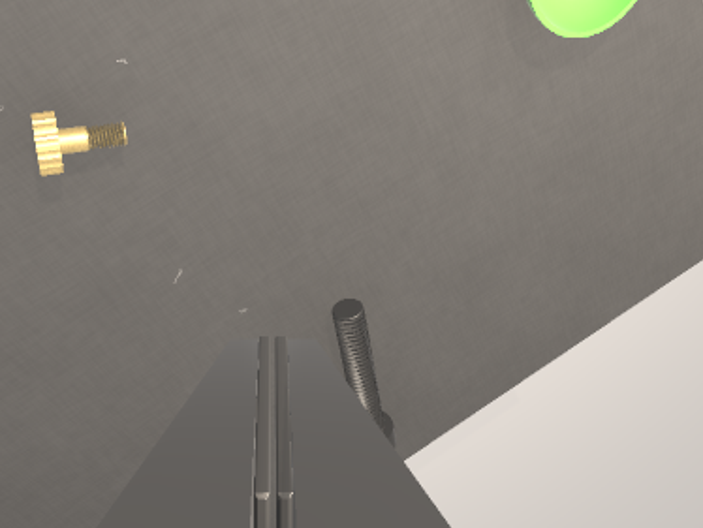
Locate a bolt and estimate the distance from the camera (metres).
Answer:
(70, 139), 0.334 metres

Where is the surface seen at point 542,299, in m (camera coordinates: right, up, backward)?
(0.135, -0.024, -0.554)

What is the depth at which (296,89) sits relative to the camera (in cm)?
38.8

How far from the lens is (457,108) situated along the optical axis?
43.7 cm

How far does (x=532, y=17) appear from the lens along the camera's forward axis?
0.425 m

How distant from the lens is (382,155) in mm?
433

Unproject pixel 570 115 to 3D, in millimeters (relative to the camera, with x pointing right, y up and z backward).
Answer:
(136, 94, -475)

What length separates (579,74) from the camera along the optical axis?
46.0cm

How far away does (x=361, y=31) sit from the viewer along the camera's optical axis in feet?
1.267

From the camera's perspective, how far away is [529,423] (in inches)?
82.64

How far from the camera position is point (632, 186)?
0.531 m
